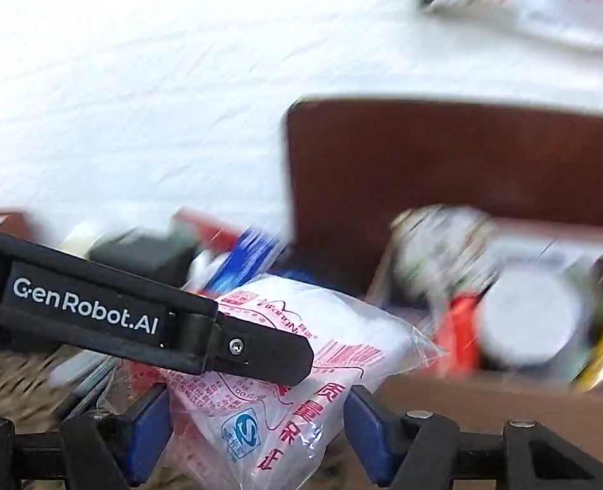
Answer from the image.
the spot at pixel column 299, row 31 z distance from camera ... 52.4 centimetres.
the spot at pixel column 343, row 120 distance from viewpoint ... 53.3 centimetres.
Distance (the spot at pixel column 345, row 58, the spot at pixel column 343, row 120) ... 7.5 centimetres.
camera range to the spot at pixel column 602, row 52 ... 42.6 centimetres.
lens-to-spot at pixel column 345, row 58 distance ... 52.2 centimetres.
